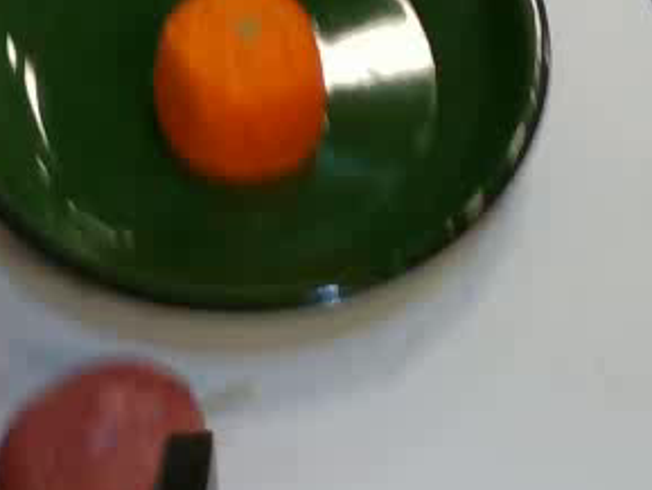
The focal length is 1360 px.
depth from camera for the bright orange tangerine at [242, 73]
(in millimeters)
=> About 463 millimeters.
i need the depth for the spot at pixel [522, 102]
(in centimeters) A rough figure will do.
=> Maybe 49 centimeters.
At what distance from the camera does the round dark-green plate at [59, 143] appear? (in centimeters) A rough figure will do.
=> Estimated at 50 centimeters.
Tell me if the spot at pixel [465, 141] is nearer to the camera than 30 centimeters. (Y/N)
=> N.
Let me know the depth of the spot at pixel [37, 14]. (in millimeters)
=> About 520 millimeters.
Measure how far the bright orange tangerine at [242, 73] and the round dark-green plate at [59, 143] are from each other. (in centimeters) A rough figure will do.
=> I'd say 8 centimeters.
